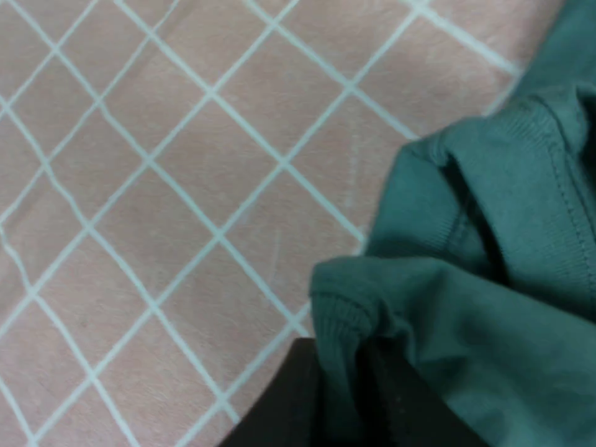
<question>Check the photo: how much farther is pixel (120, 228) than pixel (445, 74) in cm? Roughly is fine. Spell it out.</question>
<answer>four centimetres</answer>
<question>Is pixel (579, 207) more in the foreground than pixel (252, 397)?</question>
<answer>yes</answer>
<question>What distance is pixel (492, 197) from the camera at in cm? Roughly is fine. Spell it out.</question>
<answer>thirteen centimetres</answer>
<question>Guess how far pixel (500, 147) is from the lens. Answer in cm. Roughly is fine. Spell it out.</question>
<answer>twelve centimetres</answer>
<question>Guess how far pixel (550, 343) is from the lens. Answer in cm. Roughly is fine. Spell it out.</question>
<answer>twelve centimetres</answer>
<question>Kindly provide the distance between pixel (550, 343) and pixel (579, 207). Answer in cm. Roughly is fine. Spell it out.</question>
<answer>three centimetres</answer>
